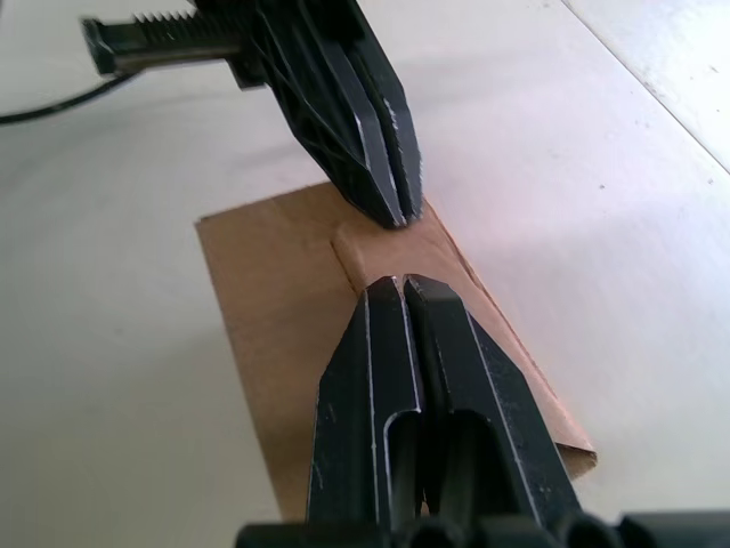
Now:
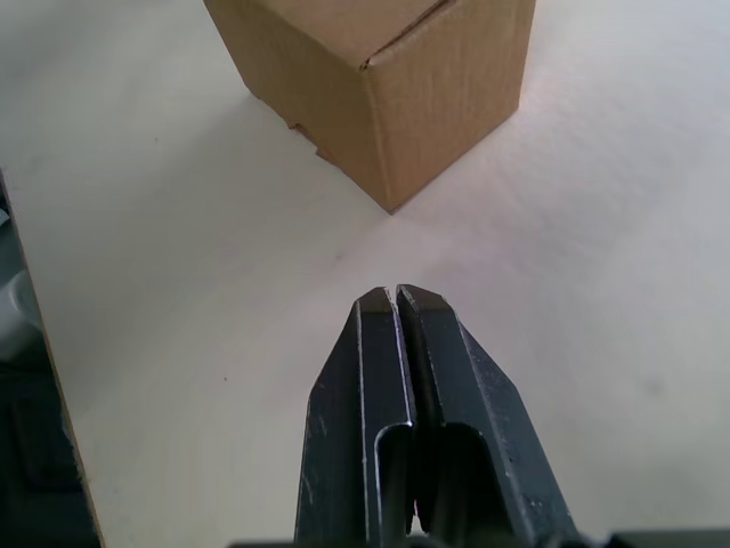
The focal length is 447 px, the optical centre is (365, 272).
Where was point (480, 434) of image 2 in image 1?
on the gripper
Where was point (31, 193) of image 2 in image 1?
out of view
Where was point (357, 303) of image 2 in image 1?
on the gripper
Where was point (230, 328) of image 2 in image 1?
out of view
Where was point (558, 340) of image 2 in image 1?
out of view
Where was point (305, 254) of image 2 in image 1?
out of view
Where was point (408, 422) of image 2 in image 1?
on the gripper
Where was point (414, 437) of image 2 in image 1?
on the gripper
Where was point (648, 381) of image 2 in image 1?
out of view
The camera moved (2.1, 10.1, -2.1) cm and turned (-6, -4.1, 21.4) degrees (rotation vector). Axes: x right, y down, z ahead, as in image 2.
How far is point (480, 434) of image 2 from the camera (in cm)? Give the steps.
In image 1: it moves with the camera, so can't triangulate
Estimated depth ≈ 5.9 cm
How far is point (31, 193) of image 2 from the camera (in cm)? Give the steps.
In image 1: out of view, so can't triangulate
Estimated depth ≈ 19.3 cm
